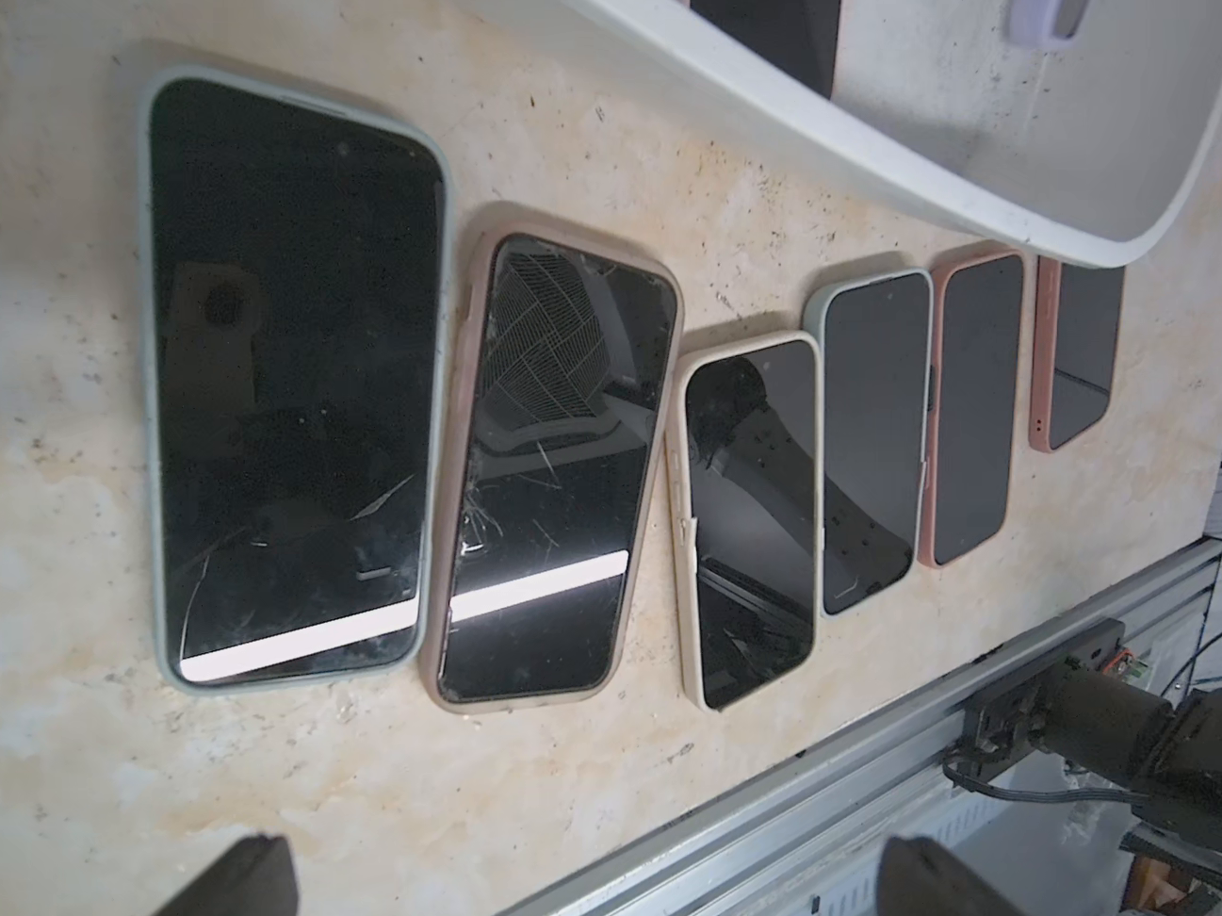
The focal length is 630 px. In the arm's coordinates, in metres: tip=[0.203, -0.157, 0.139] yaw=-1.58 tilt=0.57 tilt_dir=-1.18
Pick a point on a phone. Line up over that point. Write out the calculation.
Phone: pixel (296, 202)
Spot straight below the gripper: (366, 578)
Offset right in the picture ≈ -0.010 m
Offset up in the picture ≈ 0.100 m
Picture right, in the arm's axes = (cos(yaw), sin(yaw)) = (cos(-1.58), sin(-1.58)) = (-0.009, -1.000)
Picture up, in the arm's axes = (-sin(yaw), cos(yaw)) = (1.000, -0.009)
Move = offset right × picture right + offset up × picture up = -0.010 × (-0.009, -1.000) + 0.100 × (1.000, -0.009) = (0.100, 0.009) m
Goal = tip + move = (0.203, -0.157) + (0.100, 0.009) = (0.303, -0.148) m
Distance to move = √(0.100² + 0.009²) = 0.100 m
Lined up before moving (within 0.02 m)? 0.100 ≥ 0.02, so no
